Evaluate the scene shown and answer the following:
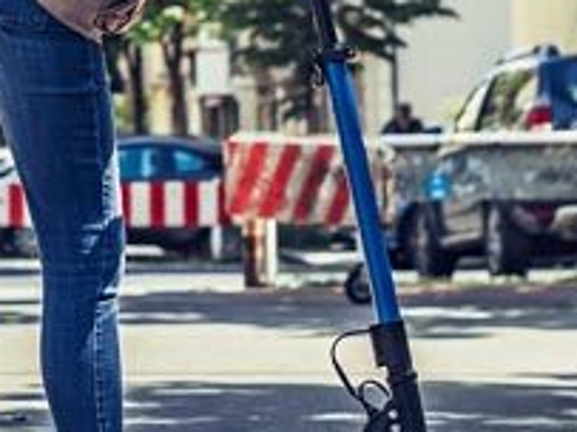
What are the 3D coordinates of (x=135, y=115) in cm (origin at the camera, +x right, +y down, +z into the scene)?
(-285, -188, 6433)

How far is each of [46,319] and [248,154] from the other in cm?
1907

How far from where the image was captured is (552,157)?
24632 millimetres

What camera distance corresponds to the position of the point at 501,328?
18.1 m

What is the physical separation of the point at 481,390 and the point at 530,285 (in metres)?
10.3

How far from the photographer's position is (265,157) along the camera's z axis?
24710 millimetres

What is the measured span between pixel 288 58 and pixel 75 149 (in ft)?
131

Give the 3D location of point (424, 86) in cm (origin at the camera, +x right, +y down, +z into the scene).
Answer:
(216, -205, 5515)

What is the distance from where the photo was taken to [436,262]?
25.4 m

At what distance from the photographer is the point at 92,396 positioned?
5725 mm

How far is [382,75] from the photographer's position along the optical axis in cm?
5849

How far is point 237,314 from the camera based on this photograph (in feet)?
65.0

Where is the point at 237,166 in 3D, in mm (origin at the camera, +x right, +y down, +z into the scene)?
(-367, -357, 24854)

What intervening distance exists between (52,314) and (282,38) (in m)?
40.4

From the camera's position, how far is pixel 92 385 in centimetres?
573

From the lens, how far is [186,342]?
1666cm
